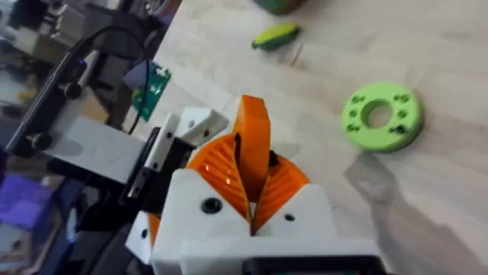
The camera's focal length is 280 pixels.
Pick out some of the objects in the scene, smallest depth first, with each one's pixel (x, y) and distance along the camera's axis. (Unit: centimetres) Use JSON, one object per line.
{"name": "green plastic ring", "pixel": [405, 124], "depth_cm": 30.5}
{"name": "green circuit board", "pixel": [159, 77], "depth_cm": 80.7}
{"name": "purple box", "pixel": [24, 202], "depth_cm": 162.1}

